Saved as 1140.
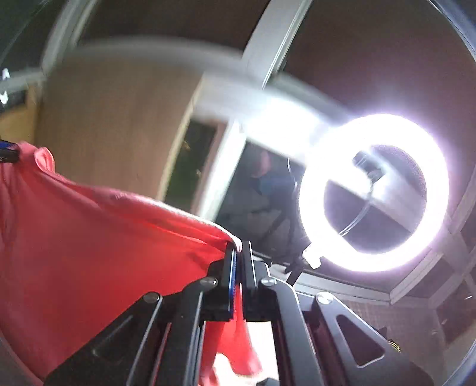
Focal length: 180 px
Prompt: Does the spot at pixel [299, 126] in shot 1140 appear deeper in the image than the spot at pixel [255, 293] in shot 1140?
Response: Yes

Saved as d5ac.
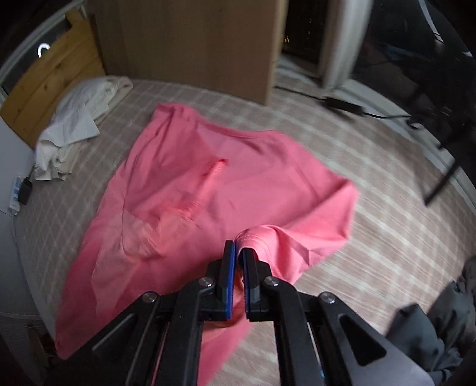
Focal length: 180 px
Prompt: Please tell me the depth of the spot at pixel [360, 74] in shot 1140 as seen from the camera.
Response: Approximately 21.9 cm.

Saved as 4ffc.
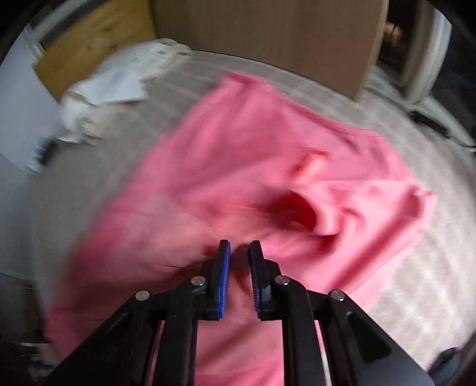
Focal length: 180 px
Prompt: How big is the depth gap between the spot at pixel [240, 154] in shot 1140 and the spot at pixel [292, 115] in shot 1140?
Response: The gap is 7.9 cm.

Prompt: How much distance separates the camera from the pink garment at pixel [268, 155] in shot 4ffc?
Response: Around 17.9 cm.

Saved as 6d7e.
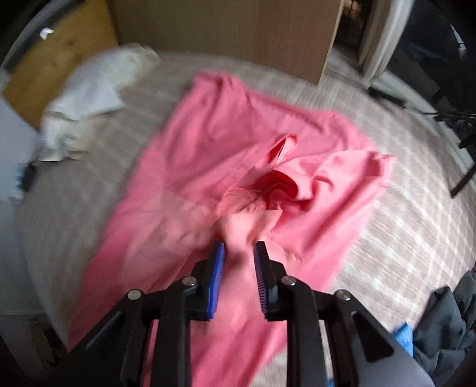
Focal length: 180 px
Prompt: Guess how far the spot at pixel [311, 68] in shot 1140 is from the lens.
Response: Approximately 23.3 cm.

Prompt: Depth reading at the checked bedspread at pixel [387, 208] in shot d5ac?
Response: Depth: 19.5 cm.

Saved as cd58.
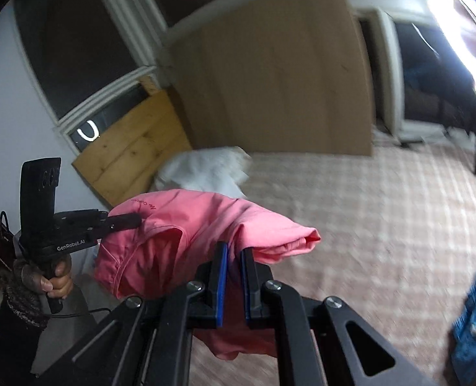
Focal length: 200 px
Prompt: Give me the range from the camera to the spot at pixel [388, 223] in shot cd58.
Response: The depth is 28.2 cm.

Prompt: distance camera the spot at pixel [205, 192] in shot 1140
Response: It's about 33.2 cm away.

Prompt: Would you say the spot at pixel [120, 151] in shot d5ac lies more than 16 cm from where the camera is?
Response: Yes

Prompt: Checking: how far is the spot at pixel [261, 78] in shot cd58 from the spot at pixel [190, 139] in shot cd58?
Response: Close to 37.9 cm.

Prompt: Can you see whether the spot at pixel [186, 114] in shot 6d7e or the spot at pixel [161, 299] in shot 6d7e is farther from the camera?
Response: The spot at pixel [186, 114] in shot 6d7e, I'd say.

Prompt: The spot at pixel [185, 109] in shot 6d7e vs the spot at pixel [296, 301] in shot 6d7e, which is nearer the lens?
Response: Closer: the spot at pixel [296, 301] in shot 6d7e

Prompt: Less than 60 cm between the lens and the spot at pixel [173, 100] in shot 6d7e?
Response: Yes

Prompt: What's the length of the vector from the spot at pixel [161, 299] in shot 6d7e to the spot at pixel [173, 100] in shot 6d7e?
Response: Around 28.7 cm, point to point.

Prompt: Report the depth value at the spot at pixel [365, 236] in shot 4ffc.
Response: Approximately 13.3 cm.

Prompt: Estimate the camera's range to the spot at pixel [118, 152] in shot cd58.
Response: It's about 52.9 cm away.

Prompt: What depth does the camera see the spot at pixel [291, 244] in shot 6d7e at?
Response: I'd estimate 17.7 cm.

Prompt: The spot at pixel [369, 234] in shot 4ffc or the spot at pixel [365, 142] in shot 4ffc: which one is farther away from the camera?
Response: That would be the spot at pixel [365, 142] in shot 4ffc.

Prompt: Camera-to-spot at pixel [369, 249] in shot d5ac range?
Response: It's about 18.0 cm away.

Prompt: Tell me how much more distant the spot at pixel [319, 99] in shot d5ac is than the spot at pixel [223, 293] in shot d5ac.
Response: The spot at pixel [319, 99] in shot d5ac is 19.9 cm farther back.

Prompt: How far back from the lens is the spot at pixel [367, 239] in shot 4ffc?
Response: Maybe 13.2 cm.

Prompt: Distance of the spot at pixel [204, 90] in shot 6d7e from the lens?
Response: About 25.1 cm.

